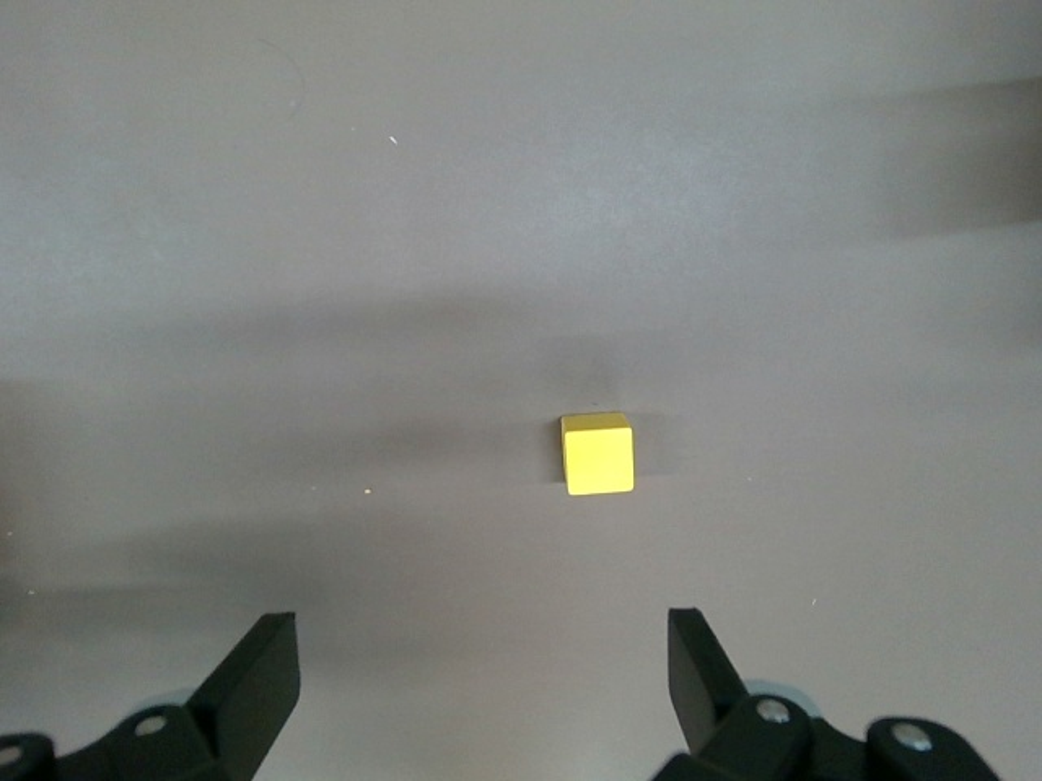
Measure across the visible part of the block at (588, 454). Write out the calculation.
Real size ≈ 5.2 cm
Opposite edges: (561, 456), (633, 451)
Size in the image = √((633 - 561)² + (456 - 451)²) = 72 px
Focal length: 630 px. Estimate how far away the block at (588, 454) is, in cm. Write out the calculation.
Depth = focal length × real size / size in the image = 630 × 5.2 / 72 = 45.5 cm
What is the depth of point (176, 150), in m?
0.46
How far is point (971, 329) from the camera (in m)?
0.49
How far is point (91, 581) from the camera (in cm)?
54.2
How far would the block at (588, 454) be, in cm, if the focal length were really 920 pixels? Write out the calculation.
Depth = focal length × real size / size in the image = 920 × 5.2 / 72 = 66.4 cm
